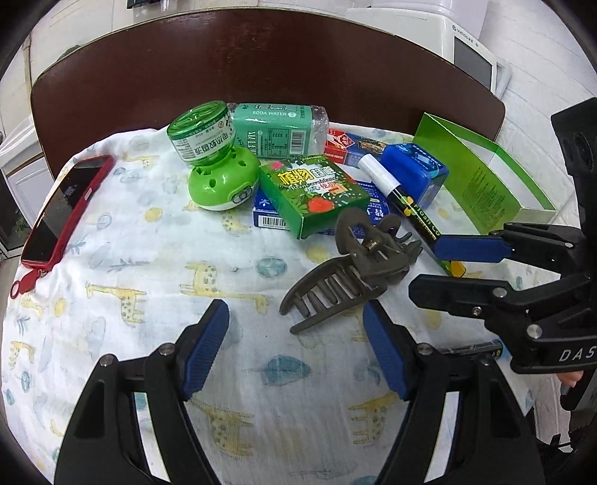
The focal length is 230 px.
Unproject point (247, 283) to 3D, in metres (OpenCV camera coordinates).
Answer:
(-0.033, 0.025, 0.140)

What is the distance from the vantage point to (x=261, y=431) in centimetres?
8.7

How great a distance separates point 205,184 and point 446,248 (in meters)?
0.178

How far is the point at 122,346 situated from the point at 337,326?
0.446ft

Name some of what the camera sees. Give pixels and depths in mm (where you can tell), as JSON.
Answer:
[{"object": "bottle", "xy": [280, 129], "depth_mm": 196}, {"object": "green box", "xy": [317, 194], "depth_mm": 147}, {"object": "big brown hair clip", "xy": [347, 269], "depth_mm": 143}, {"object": "green bug plug", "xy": [216, 164], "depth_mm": 149}, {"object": "giraffe cloth", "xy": [123, 239], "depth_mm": 145}, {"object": "red phone", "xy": [63, 209]}]

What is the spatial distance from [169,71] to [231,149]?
0.147 meters

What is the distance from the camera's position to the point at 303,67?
209mm

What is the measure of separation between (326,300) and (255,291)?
0.044m

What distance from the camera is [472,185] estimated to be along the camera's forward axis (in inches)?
8.61

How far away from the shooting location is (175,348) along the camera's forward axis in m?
0.071

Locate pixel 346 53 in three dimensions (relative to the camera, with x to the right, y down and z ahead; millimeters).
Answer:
(57, -230, 200)

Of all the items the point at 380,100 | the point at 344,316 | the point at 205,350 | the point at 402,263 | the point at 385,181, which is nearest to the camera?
the point at 205,350

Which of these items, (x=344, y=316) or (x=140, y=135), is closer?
(x=344, y=316)

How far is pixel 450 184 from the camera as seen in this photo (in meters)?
0.255

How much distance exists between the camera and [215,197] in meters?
0.153

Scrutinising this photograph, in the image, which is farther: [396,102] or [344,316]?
[396,102]

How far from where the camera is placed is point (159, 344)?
10.6cm

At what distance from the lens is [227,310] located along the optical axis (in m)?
0.115
